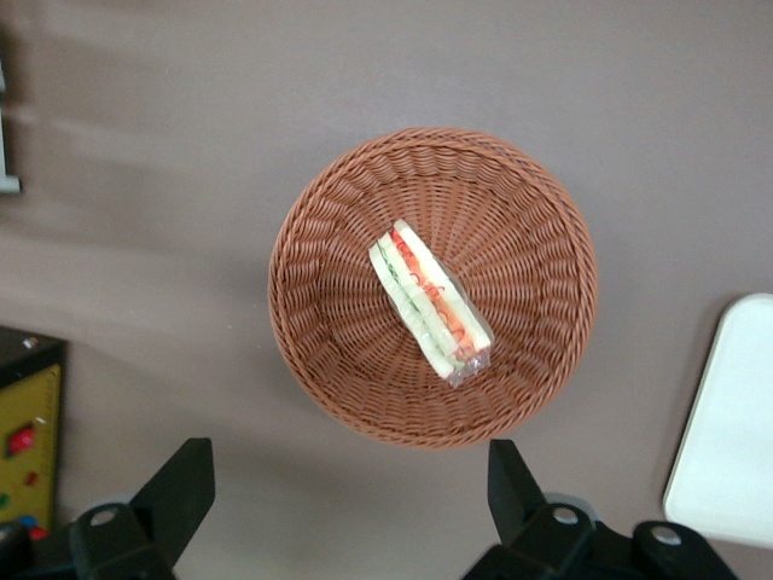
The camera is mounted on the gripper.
Move the jaws to point at the sandwich: how far each way in meters? 0.045 m right and 0.012 m up should do it.
Find the depth of the basket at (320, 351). [meters] 0.460 m, roughly.
Is the basket on the gripper's right or left side? Looks like left.
